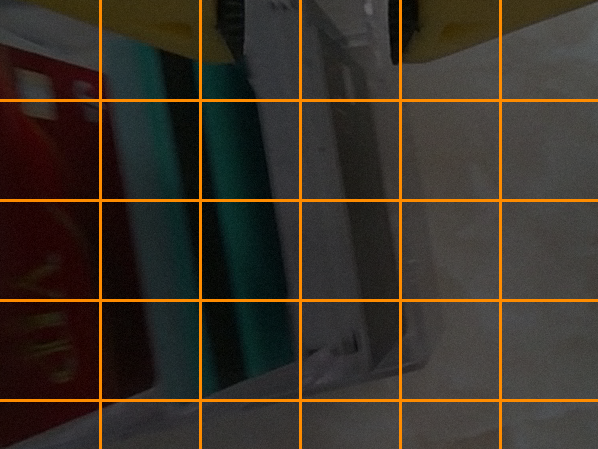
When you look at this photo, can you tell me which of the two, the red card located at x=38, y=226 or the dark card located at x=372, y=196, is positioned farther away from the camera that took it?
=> The dark card
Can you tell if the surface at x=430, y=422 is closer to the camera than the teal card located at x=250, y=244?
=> No
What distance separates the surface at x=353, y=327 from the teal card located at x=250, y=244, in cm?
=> 3.4 cm
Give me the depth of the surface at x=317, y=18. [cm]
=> 15.6 cm
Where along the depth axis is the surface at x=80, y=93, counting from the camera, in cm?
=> 16.1 cm
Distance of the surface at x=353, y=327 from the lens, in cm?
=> 14.9 cm
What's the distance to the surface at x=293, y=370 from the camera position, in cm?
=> 15.7 cm
